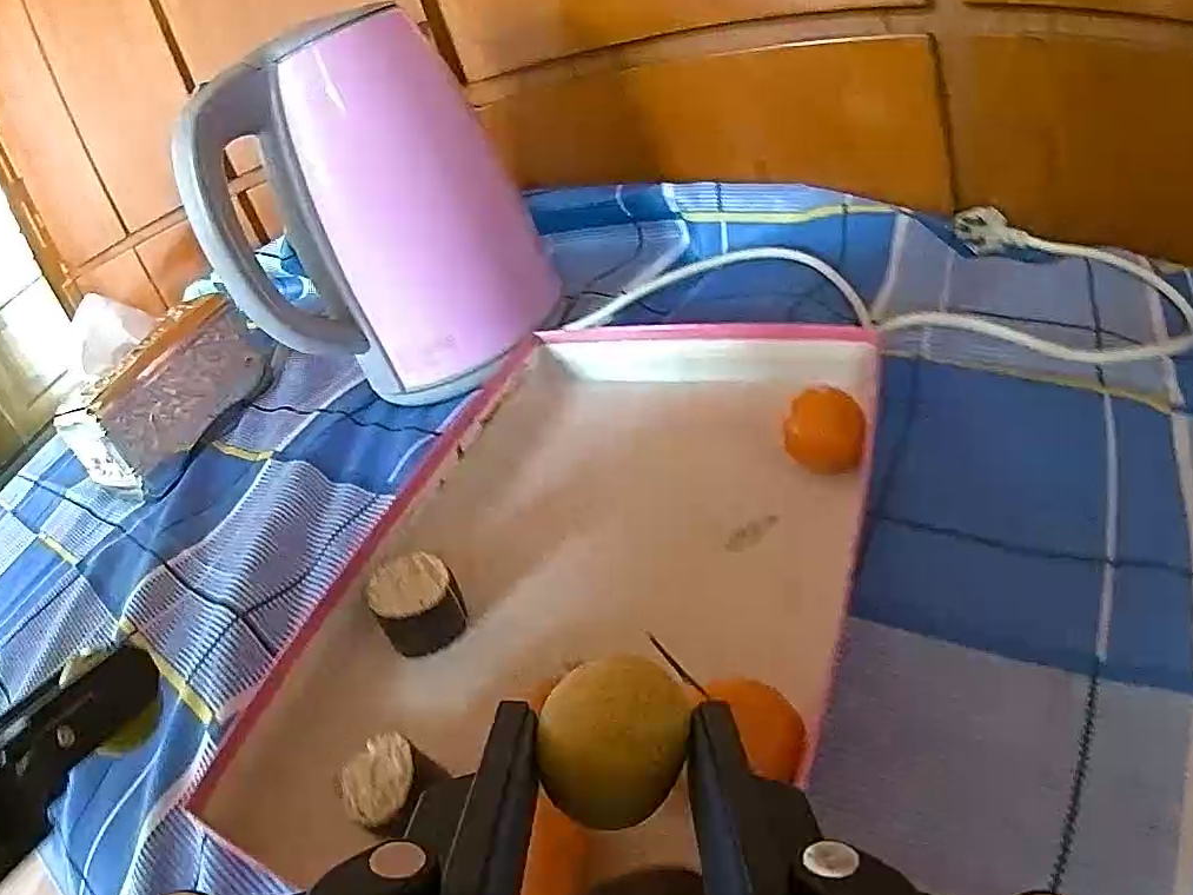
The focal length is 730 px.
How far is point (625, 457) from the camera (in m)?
0.335
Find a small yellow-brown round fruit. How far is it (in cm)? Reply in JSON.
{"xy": [610, 744], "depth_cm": 10.7}
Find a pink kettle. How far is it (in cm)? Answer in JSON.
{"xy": [413, 239], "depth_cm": 37.4}
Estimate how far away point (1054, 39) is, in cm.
29.9
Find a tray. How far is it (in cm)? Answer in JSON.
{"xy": [616, 489], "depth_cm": 31.9}
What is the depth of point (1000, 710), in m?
0.198
